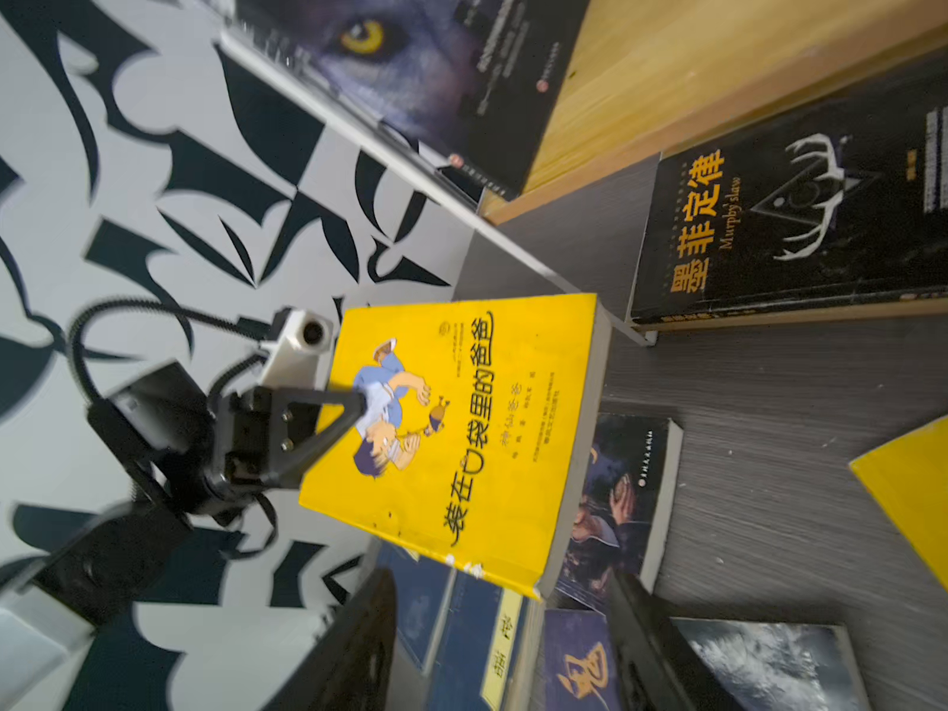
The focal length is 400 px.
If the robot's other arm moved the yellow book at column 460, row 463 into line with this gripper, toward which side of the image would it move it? Right.
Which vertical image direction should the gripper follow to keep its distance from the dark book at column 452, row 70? Down.
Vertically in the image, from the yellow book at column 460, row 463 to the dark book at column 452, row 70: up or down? Up.
